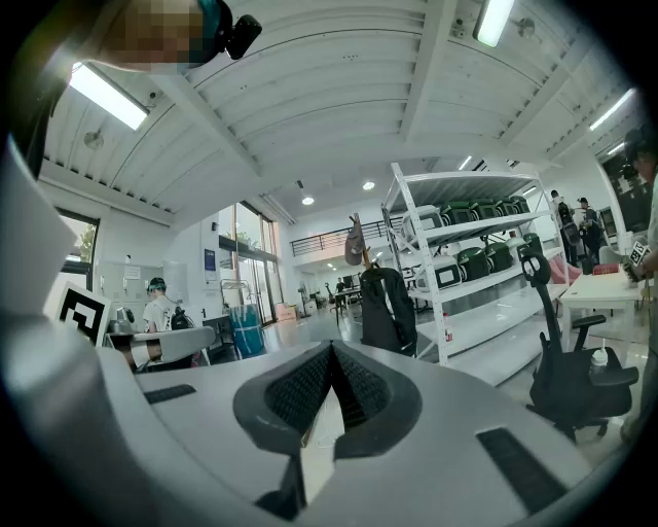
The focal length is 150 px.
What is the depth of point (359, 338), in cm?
254.0
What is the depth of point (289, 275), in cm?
563.3
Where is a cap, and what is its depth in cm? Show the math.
Location: (355, 244)
Edge pixels: (353, 265), (357, 224)
Apparent span = √((357 - 353)² + (265 - 224)²) = 41 px
True span ≈ 28.3 cm
Distance = focal length · true span / apparent span = 150 · 28.3 / 41 = 103.5 cm
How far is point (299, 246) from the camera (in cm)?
574.1
